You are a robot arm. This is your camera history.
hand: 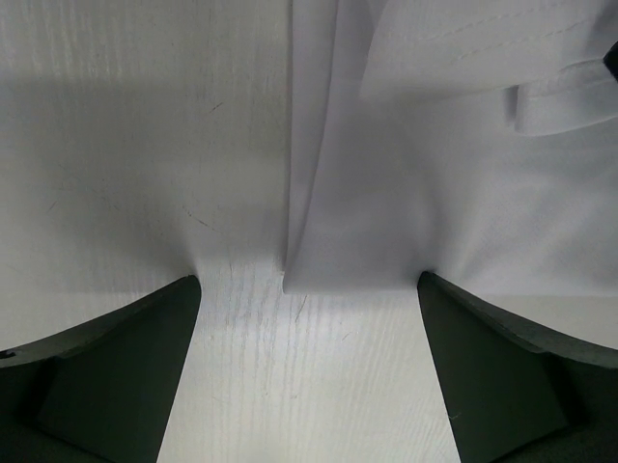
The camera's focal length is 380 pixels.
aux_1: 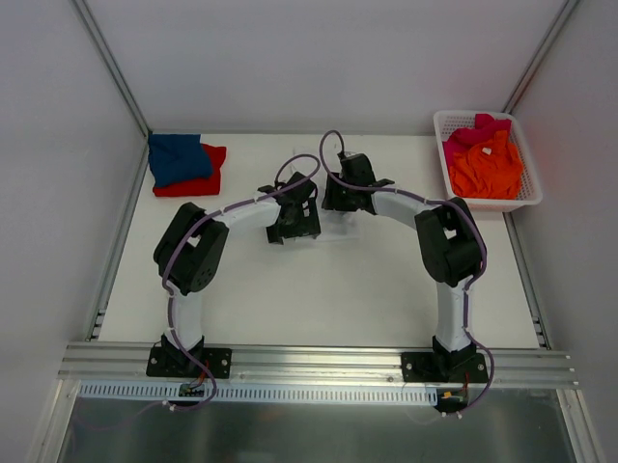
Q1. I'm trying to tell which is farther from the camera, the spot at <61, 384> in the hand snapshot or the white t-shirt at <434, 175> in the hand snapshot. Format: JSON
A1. {"estimate": "white t-shirt at <434, 175> in the hand snapshot"}

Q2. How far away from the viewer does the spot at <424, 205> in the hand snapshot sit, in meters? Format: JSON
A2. {"estimate_m": 0.136}

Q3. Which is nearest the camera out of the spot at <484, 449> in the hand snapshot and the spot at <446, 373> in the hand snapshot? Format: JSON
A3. {"estimate": "spot at <484, 449> in the hand snapshot"}

